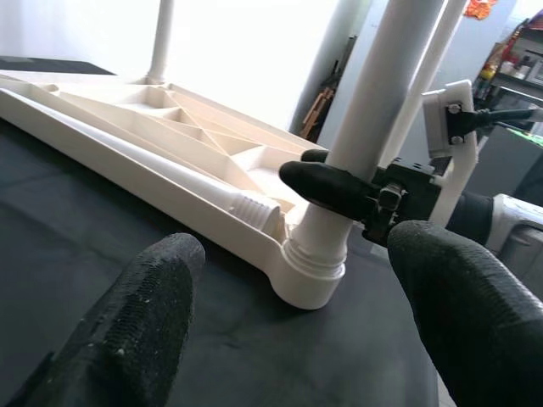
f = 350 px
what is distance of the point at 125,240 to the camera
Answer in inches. Roughly 10.9 in.
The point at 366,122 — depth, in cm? The camera is 20.5 cm from the point at 366,122.
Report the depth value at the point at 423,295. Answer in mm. That's 81 mm.
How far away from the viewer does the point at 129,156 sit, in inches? Around 13.2 in.
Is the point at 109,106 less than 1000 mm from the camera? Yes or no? Yes
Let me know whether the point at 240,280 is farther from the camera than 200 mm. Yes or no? Yes
